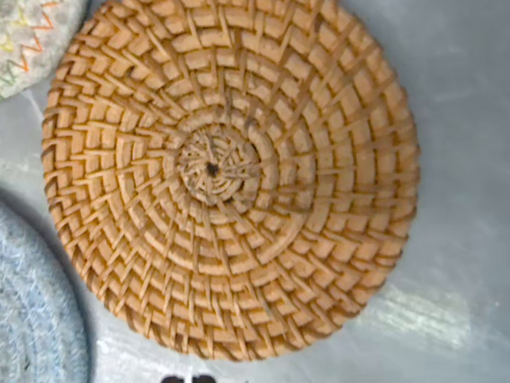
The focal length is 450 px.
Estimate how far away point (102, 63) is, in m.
0.131
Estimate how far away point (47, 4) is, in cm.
13.1
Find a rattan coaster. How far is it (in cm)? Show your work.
Pixel: (229, 163)
Edge pixels: (64, 243), (397, 81)
Apparent size = √((397 - 64)² + (243 - 81)²) = 370 px
Actual size ≈ 10.6 cm
Distance = focal length · actual size / apparent size = 450 · 10.6 / 370 = 12.9 cm
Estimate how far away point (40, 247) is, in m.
0.146
